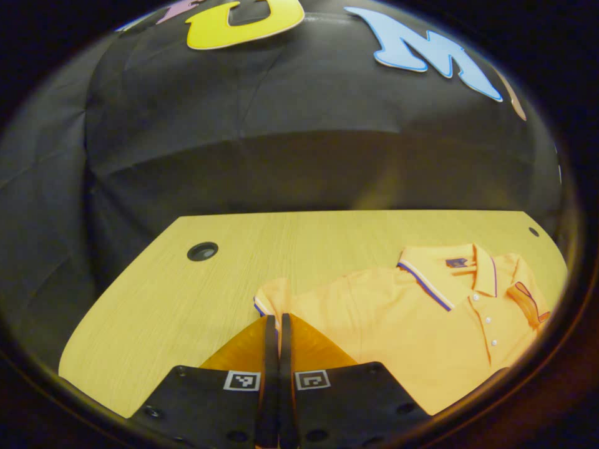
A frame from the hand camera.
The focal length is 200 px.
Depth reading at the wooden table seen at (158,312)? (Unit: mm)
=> 183 mm
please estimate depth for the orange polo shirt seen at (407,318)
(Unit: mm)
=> 173 mm
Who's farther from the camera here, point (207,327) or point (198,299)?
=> Point (198,299)
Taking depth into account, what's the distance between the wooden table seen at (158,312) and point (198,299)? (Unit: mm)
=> 60 mm
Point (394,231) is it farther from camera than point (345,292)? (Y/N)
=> Y
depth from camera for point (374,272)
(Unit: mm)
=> 242 mm
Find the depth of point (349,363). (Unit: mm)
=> 72 mm
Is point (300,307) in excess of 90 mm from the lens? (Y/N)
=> Y
